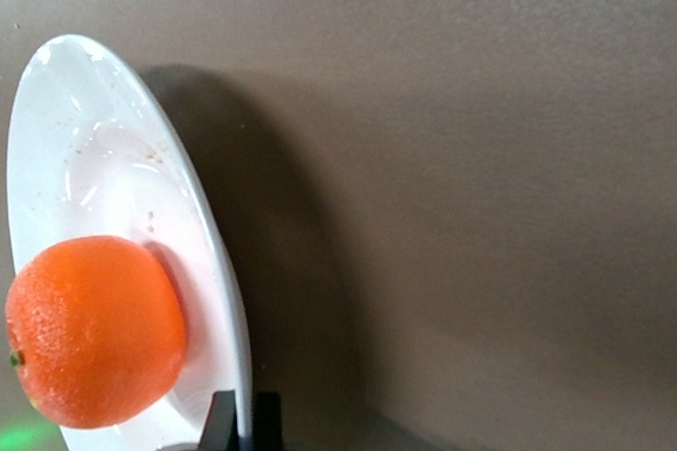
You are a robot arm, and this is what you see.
- Tell me which way the orange at (95, 320) should move sideways to be centred in the frame.
- Right
- Considering only the image's vertical axis, to reach the plate at (97, 158), which way does the orange at (95, 320) need to move?
- Up
- Do you think the orange at (95, 320) is too wide for the gripper fingers if they open to 10cm?
- No
